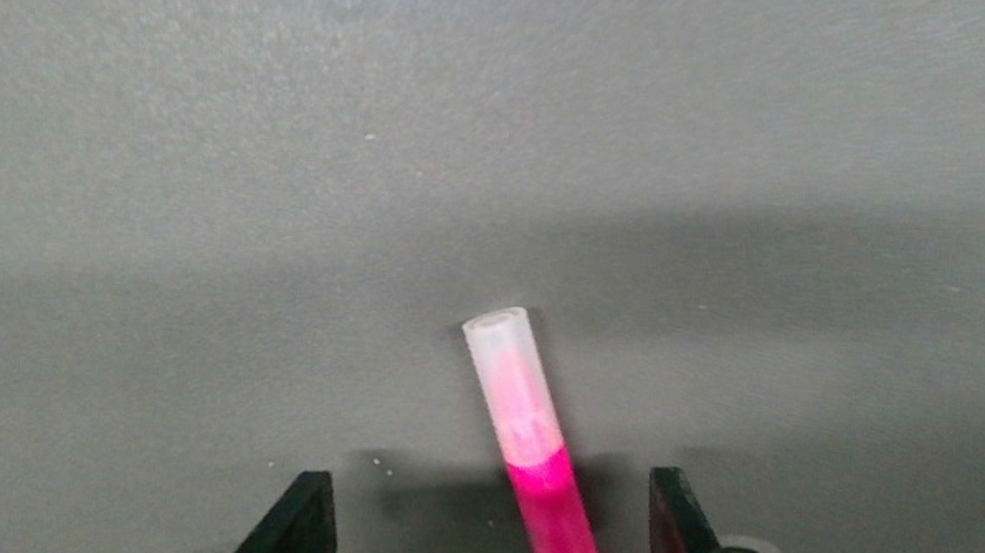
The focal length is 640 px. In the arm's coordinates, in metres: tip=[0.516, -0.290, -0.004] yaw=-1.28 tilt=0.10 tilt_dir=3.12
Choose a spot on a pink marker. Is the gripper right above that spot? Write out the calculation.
Pink marker: at (541, 467)
Going straight down, the gripper lands at: (494, 513)
Offset right in the image ≈ 0.012 m
Offset up in the image ≈ 0.017 m
Image right, in the arm's axes = (cos(yaw), sin(yaw)) = (cos(-1.28), sin(-1.28)) = (0.287, -0.958)
Image up, in the arm's axes = (-sin(yaw), cos(yaw)) = (0.958, 0.287)
Move = offset right · image right + offset up · image up = 0.012 · (0.287, -0.958) + 0.017 · (0.958, 0.287) = (0.020, -0.007) m
Target = tip + move = (0.516, -0.290) + (0.020, -0.007) = (0.536, -0.297) m
Distance to move = √(0.020² + (-0.007)²) = 0.021 m
Lined up (within 0.02 m)? 0.021 ≥ 0.02, so no
